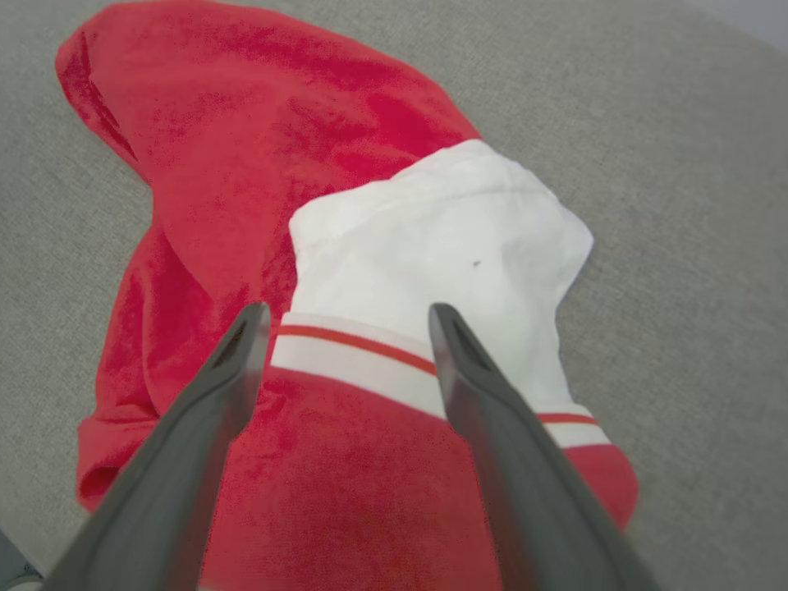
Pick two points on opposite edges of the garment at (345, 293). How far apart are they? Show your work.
True span ≈ 19.9 cm
Endpoints: (114, 305), (570, 282)
Apparent span = √((570 - 114)² + (305 - 282)²) = 457 px
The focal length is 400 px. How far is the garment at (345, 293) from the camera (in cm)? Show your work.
Depth = focal length × true span / apparent span = 400 × 19.9 / 457 = 17.4 cm
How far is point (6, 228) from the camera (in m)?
0.21
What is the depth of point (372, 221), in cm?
14.1
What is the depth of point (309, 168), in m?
0.18
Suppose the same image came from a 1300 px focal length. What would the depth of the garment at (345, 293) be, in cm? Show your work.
Depth = focal length × true span / apparent span = 1300 × 19.9 / 457 = 56.6 cm
